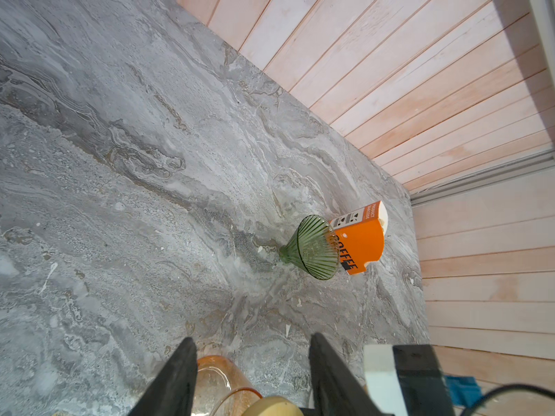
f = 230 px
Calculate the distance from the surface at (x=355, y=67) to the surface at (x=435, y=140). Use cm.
33.4 centimeters

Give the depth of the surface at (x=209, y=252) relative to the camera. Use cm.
33.2 centimeters

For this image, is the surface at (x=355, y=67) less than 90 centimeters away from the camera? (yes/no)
yes

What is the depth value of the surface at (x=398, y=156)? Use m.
0.757 meters

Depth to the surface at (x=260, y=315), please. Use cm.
36.1 centimeters

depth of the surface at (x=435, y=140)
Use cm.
69.6 centimeters

